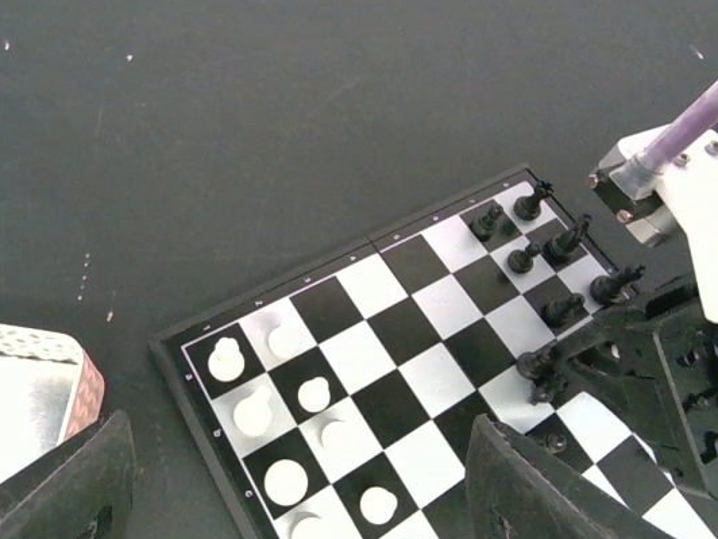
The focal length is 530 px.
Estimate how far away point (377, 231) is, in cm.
32.7
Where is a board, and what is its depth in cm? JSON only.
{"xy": [413, 320], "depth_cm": 30.0}
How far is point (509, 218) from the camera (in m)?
0.346
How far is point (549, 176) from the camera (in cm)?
39.1
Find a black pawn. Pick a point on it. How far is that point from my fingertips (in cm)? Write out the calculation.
Where the fingertips would meet: pixel (303, 450), depth ≈ 9.6 cm
Black pawn: pixel (605, 289), depth ≈ 31.8 cm
Forward = object depth - fingertip depth = 31.8 - 9.6 = 22.2 cm
Right of the fingertips ≈ 18.4 cm
Down from the fingertips ≈ -1.9 cm
Straight-line distance = sqrt(forward^2 + right^2 + down^2) = sqrt(22.2^2 + 18.4^2 + (-1.9)^2) = 28.9 cm
